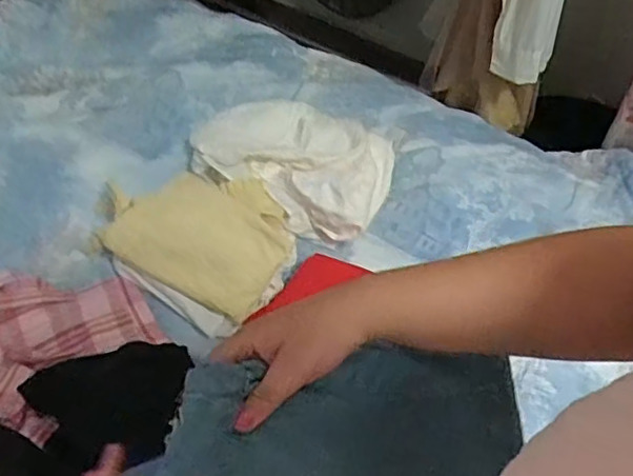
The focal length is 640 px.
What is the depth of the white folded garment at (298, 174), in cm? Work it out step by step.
Edges: (197, 127), (370, 223)
Real span: about 32.2 cm
Span in the image = sqrt((370 - 197)^2 + (223 - 127)^2) = 198 px
Depth = focal length * real span / span in the image = 640 * 32.2 / 198 = 104.1 cm
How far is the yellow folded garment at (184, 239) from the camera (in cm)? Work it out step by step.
Edges: (112, 186), (277, 273)
Real span: about 27.8 cm
Span in the image = sqrt((277 - 112)^2 + (273 - 186)^2) = 187 px
Depth = focal length * real span / span in the image = 640 * 27.8 / 187 = 95.1 cm
